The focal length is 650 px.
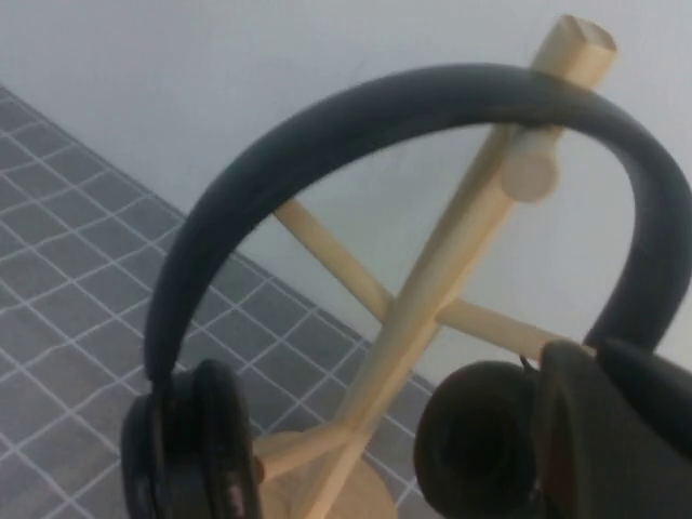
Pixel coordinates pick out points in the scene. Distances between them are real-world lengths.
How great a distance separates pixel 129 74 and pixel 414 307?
1.445 feet

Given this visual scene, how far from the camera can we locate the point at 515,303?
48.7 cm

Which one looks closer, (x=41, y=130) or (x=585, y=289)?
(x=585, y=289)

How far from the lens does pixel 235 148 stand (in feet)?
1.857

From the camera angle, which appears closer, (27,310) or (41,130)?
(27,310)

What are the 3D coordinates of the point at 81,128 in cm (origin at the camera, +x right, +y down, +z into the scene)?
(-25.9, -14.1, 66.7)

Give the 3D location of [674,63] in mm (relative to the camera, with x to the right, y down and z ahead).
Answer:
(188, -114, 367)

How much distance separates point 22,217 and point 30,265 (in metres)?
0.066

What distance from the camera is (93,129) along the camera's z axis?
0.657 m

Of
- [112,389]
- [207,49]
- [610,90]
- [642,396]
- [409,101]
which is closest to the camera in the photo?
[642,396]

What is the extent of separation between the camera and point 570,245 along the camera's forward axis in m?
0.449

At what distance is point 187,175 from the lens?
613 mm

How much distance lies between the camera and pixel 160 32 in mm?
556

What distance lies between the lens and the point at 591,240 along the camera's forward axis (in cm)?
44.1

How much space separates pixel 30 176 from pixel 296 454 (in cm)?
46.3

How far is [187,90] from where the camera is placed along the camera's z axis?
0.567 m

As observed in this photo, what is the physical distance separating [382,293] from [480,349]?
26.3 centimetres

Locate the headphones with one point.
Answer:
[325, 120]
